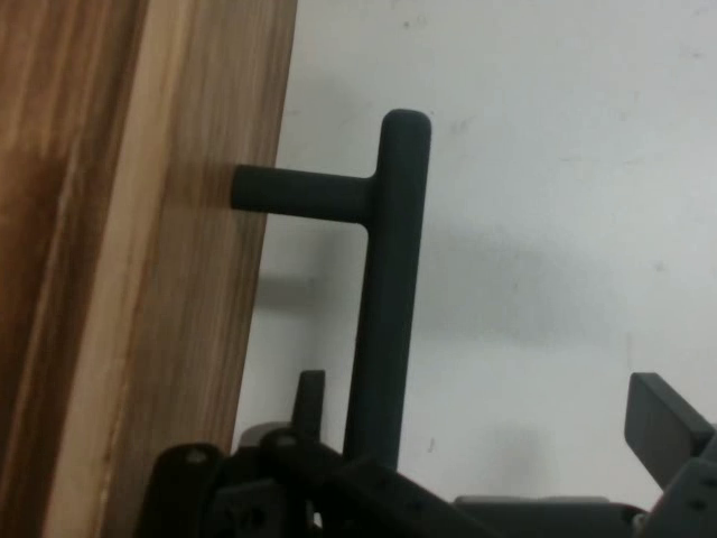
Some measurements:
How distant is the surface at (585, 448) from the surface at (548, 359)? Use m.
Answer: 0.04
Is the surface at (603, 278) in excess of 0.54 m from the lens?
Answer: No.
How far is the surface at (365, 99) from where the picture was taken? Use m.
Answer: 0.28
the depth at the surface at (631, 145)? Use m.
Answer: 0.27
